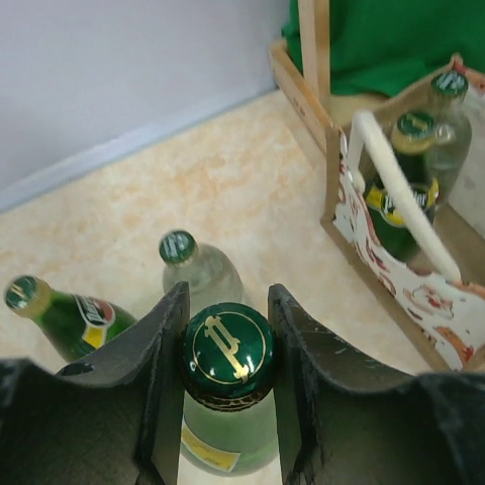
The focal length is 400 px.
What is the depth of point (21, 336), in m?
0.471
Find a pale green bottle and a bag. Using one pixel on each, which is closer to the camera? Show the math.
Pale green bottle: pixel (228, 424), depth ≈ 14.0 cm
Bag: pixel (425, 303), depth ≈ 30.3 cm
Compare the depths: 14.0 < 30.3
Closer: pale green bottle
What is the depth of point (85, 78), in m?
0.516
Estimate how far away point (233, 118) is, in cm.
57.5
